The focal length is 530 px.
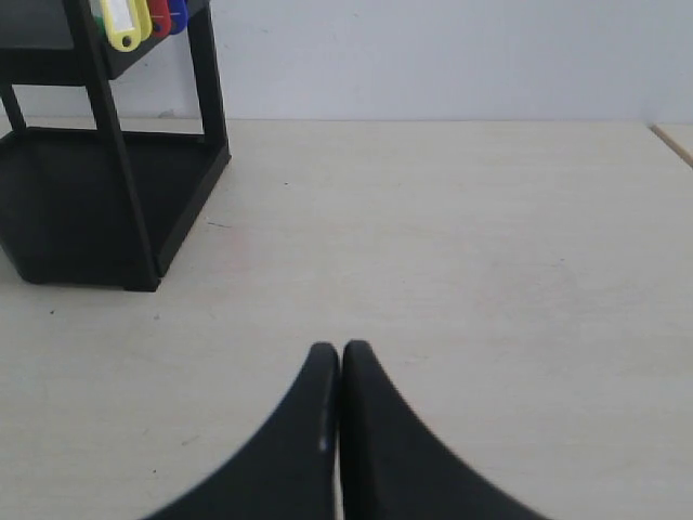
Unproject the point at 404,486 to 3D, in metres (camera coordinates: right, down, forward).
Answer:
(0.007, 0.030, 0.065)

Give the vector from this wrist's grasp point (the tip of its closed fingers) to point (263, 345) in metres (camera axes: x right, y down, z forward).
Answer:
(-0.056, 0.042, 0.247)

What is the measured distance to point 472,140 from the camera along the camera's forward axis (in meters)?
0.639

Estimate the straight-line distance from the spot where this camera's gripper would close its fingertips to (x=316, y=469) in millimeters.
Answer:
51

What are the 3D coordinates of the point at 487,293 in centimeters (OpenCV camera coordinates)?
(11.0, 4.3, 41.2)

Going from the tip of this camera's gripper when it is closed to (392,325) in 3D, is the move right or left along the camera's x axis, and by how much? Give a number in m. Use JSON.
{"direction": "right", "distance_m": 0.035}

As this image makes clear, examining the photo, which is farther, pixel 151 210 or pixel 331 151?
pixel 331 151

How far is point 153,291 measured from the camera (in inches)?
16.25

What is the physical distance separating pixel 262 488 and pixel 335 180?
1.645ft

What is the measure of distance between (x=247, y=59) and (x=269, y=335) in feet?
1.302

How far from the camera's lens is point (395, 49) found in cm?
63.3

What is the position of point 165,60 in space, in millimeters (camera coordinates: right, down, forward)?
(-217, -214, 649)

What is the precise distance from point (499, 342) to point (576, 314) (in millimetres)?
68

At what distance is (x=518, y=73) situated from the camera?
2.120ft

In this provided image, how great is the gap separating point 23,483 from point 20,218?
26.0 centimetres

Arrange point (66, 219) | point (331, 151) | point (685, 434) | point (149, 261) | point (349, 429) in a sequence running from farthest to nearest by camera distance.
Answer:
point (331, 151) → point (66, 219) → point (149, 261) → point (685, 434) → point (349, 429)

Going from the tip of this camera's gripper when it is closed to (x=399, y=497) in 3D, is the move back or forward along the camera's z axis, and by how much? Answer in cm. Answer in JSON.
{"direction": "back", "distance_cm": 5.7}

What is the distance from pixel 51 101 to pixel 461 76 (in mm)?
518

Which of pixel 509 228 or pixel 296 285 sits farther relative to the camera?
pixel 509 228

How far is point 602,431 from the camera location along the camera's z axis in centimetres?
31.1

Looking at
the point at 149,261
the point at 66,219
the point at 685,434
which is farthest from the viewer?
the point at 66,219

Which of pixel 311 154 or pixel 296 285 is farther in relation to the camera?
pixel 311 154

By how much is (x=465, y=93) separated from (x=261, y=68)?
25.2cm

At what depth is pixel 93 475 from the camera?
0.291 metres

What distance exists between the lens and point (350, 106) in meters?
0.678

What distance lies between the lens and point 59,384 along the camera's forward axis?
0.342 metres

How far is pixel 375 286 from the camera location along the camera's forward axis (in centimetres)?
41.8
